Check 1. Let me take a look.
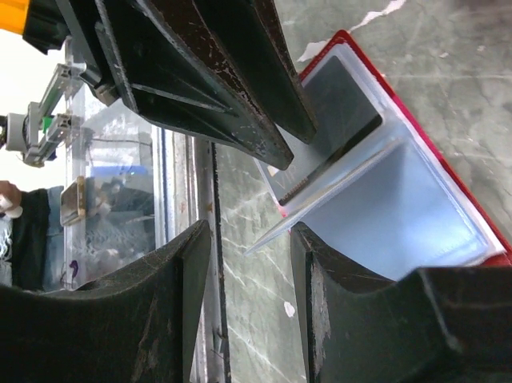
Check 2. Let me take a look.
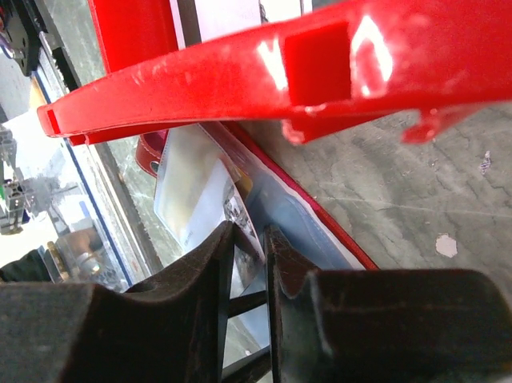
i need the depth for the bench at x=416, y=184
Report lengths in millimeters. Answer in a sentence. In camera coordinates, the bench at x=416, y=184 has a depth of 103 millimeters.
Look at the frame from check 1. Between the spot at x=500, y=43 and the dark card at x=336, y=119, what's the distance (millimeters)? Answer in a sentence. Taking depth into account, the spot at x=500, y=43 and the dark card at x=336, y=119 are 80 millimeters apart.
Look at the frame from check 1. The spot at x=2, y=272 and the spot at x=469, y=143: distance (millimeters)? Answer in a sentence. In the real scene, the spot at x=2, y=272 and the spot at x=469, y=143 are separated by 1122 millimeters, point to point.
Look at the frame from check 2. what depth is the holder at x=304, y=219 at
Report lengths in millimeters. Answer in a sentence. Along the camera's viewing axis, the holder at x=304, y=219 is 134 millimeters out.
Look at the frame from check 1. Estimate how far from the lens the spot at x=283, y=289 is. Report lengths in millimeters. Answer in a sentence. From the lens, the spot at x=283, y=289 is about 222 millimeters away.
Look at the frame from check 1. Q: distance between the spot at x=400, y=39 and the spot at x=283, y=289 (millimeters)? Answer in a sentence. The spot at x=400, y=39 and the spot at x=283, y=289 sit about 171 millimeters from each other.
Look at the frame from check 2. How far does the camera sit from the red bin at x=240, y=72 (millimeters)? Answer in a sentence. From the lens, the red bin at x=240, y=72 is about 35 millimeters away.
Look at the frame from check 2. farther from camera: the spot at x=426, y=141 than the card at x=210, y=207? No.
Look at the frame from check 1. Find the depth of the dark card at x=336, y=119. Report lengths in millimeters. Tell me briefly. The dark card at x=336, y=119 sits 181 millimeters from the camera.
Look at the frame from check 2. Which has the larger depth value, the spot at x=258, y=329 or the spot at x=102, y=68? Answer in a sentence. Of the pair the spot at x=258, y=329 and the spot at x=102, y=68, the one farther out is the spot at x=102, y=68.
